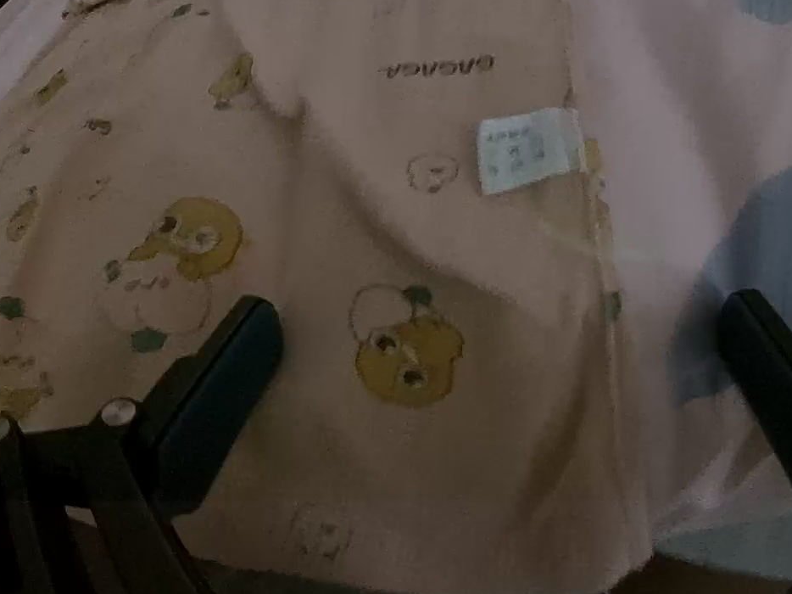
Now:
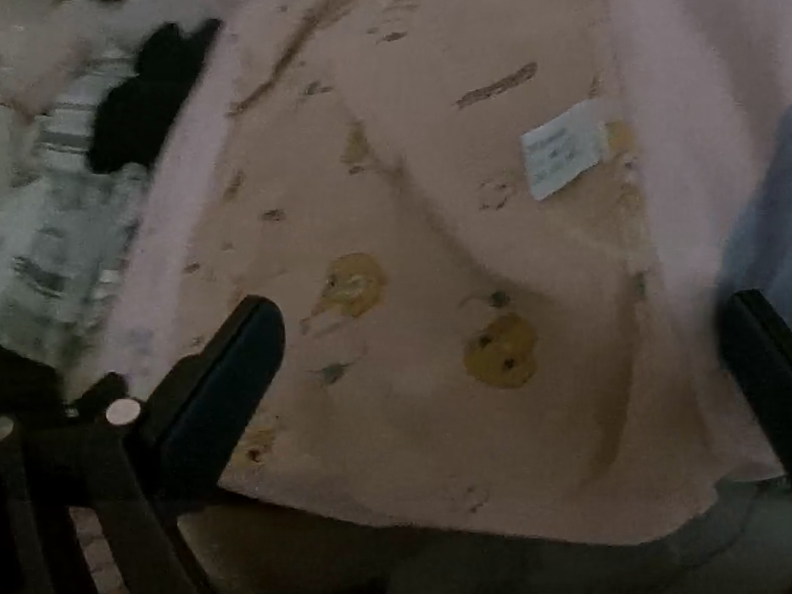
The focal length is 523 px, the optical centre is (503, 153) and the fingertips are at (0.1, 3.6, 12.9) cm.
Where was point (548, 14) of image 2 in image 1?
[512, 20]
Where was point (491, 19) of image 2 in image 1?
[440, 4]
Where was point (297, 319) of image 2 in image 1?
[105, 259]
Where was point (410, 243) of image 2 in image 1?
[294, 205]
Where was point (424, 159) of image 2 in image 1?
[336, 117]
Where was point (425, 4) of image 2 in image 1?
out of view
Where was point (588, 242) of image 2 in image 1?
[560, 247]
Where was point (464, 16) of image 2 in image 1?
out of view
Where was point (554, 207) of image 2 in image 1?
[509, 205]
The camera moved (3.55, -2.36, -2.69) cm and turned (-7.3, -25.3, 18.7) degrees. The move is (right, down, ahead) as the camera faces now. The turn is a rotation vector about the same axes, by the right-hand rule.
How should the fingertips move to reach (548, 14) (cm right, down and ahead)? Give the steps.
Match in image 1: (512, 20)
Lens distortion: small
With the camera's turn undone = (512, 20) rotated by (7.3, 25.3, -18.7) degrees = (698, -106)
Shift in x = 698 − 548 = 150 px
Pixels from centre = 698 − 503 = 195 px
Depth = (focal length × move right − pixels from centre × move ahead) / shift = (523 × 3.55 − 195 × (-2.69)) / 150 = (1856.65 − (-524.55)) / 150 = 2381.2 / 150 = 15.9 cm
Right of the camera = (x − centre x) × depth / focal length = (548 − 503) × 15.9 / 523 = 1.4 cm
Down from the camera = (y − centre y) × depth / focal length = (14 − 153) × 15.9 / 523 = -4.2 cm
From the fingertips = (right, down, depth) − fingertips = (1.4, -4.2, 15.9) − (0.1, 3.6, 12.9) = (1.3, -7.8, 3.0) cm
Between the fingers? no
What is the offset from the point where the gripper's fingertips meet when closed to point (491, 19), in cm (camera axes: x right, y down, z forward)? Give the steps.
Match in image 1: (440, 4)
Lens distortion: small
With the camera's turn undone = (440, 4) rotated by (7.3, 25.3, -18.7) degrees = (615, -84)
Shift in x = 615 − 491 = 124 px
Pixels from centre = 615 − 503 = 112 px
Depth = (focal length × move right − pixels from centre × move ahead) / shift = (523 × 3.55 − 112 × (-2.69)) / 124 = (1856.65 − (-301.28)) / 124 = 2157.93 / 124 = 17.4 cm
Right of the camera = (x − centre x) × depth / focal length = (491 − 503) × 17.4 / 523 = -0.4 cm
Down from the camera = (y − centre y) × depth / focal length = (19 − 153) × 17.4 / 523 = -4.5 cm
From the fingertips = (right, down, depth) − fingertips = (-0.4, -4.5, 17.4) − (0.1, 3.6, 12.9) = (-0.5, -8.1, 4.5) cm
Between the fingers? no
